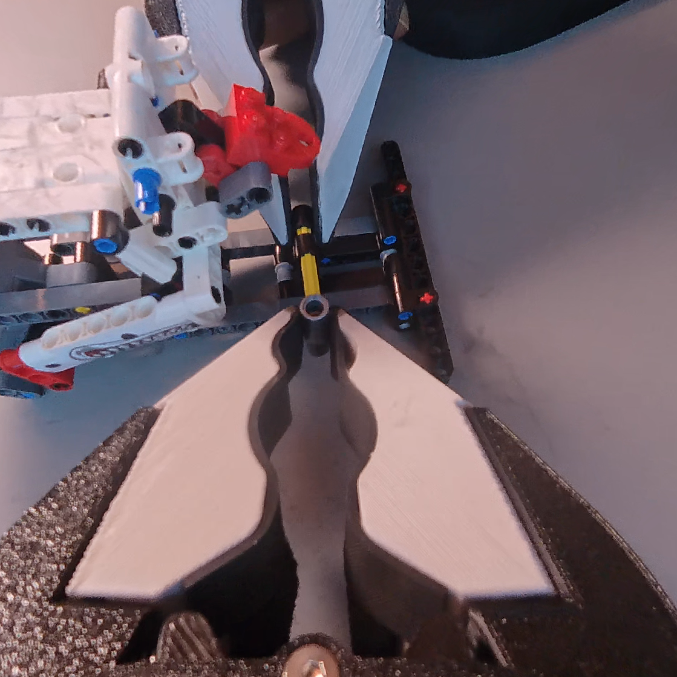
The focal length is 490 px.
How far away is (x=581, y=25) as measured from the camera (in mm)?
233

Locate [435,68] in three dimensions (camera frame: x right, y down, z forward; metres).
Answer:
(0.044, -0.122, 0.233)

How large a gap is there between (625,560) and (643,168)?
178 mm

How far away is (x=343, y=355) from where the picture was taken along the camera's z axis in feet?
0.402

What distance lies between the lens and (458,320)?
0.179 metres

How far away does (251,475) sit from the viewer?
0.080 metres

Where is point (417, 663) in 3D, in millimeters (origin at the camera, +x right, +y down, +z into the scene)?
(9, 36, 52)

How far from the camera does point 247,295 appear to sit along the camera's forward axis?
183 millimetres

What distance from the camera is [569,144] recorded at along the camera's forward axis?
0.206 metres

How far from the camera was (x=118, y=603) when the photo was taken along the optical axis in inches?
2.37

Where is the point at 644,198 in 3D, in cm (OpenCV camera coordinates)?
(11.4, -5.2, 19.1)

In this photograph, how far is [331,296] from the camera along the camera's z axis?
0.585 feet

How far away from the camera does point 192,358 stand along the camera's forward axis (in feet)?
0.607
